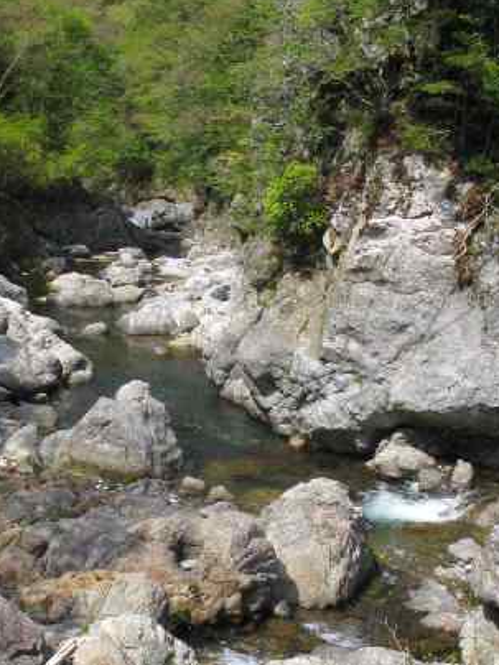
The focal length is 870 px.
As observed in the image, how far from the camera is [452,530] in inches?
504

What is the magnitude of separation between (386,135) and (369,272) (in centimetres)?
270

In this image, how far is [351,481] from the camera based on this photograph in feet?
47.9

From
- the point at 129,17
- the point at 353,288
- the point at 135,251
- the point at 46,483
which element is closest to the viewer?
the point at 46,483

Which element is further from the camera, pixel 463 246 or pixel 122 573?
pixel 463 246

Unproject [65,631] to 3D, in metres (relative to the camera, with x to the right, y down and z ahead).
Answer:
(-1.95, 3.16, 8.92)

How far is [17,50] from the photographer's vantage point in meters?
39.2

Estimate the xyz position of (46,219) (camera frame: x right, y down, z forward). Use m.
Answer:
(-8.18, -4.54, 34.97)

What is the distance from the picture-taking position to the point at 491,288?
14654 millimetres

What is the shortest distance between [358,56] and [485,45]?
8.33 ft

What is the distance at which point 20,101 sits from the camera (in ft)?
129

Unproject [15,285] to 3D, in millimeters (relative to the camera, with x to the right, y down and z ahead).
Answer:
(-6966, -1397, 25653)

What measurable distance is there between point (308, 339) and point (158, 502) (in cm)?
534

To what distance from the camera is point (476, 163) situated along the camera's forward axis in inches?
595

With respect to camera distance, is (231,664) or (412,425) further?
(412,425)

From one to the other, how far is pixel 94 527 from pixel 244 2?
96.5 ft

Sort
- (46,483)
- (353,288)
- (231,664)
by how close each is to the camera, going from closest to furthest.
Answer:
1. (231,664)
2. (46,483)
3. (353,288)

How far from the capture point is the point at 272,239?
60.0 ft

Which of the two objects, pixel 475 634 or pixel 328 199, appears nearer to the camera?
pixel 475 634

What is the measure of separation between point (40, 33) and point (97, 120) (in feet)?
15.3

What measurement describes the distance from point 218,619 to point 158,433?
17.0 ft

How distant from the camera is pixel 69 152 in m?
37.5

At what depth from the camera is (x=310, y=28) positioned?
57.1ft
